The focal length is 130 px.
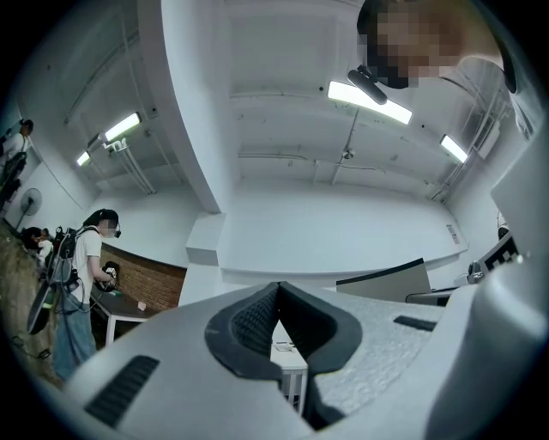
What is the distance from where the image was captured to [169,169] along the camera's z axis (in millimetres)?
2178

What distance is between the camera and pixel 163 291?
4.292 ft

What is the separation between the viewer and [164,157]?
1.860m

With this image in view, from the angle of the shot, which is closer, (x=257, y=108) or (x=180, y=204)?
(x=257, y=108)

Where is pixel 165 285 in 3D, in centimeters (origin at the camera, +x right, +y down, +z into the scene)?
(-153.5, 94.5, 135.9)

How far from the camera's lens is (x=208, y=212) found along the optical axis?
166.5cm

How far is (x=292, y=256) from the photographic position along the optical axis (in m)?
1.500

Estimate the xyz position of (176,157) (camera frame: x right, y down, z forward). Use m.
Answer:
(-1.898, -1.156, 1.997)

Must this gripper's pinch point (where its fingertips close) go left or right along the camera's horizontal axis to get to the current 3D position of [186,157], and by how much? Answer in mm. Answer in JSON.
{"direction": "left", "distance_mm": 828}

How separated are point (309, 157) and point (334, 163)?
1.410 feet

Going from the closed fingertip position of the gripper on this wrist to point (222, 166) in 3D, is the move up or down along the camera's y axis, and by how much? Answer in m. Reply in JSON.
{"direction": "up", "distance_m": 0.733}

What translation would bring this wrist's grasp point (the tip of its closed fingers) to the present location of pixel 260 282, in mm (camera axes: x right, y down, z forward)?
(-189, 721, 1349)

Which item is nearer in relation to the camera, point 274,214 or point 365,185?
point 274,214

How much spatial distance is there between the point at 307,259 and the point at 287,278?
1.073ft

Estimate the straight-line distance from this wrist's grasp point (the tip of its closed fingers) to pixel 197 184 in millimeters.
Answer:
1491

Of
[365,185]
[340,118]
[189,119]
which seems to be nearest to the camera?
[189,119]

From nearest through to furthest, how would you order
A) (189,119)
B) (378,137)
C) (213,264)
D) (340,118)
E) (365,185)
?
(189,119) < (213,264) < (340,118) < (378,137) < (365,185)

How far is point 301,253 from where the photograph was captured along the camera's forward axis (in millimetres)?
1524

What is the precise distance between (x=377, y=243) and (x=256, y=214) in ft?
6.039

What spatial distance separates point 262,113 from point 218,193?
4.659ft

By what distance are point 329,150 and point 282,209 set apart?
1376mm

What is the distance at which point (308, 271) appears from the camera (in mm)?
1390

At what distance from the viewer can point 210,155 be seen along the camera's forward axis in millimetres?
1242

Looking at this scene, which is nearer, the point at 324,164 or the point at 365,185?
the point at 324,164

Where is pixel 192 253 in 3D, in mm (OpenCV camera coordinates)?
(-987, 429, 1365)

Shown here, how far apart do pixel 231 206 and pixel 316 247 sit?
4.508 ft

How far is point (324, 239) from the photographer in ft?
5.363
